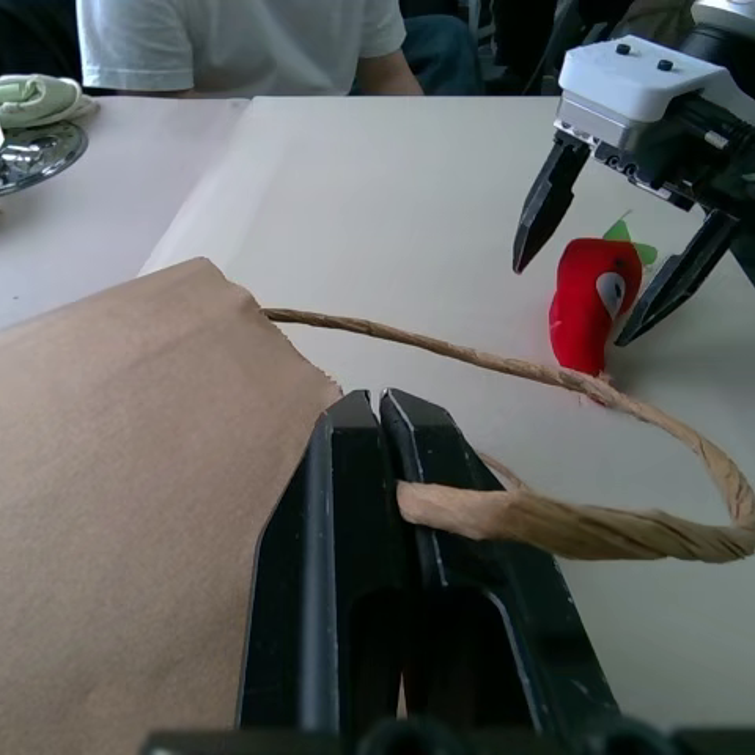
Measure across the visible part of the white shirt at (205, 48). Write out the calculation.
Actual size ≈ 41.1 cm
Edges: (82, 48), (398, 48)
Size in pixels = 398 - 82 = 316 px
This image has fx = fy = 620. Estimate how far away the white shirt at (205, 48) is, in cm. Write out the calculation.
Distance = focal length * actual size / size in pixels = 620 * 41.1 / 316 = 80.6 cm
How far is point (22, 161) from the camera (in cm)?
55.9
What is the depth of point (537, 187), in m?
0.316
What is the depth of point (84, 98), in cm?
68.0
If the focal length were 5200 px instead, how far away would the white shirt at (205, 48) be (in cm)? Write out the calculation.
Distance = focal length * actual size / size in pixels = 5200 * 41.1 / 316 = 676.3 cm
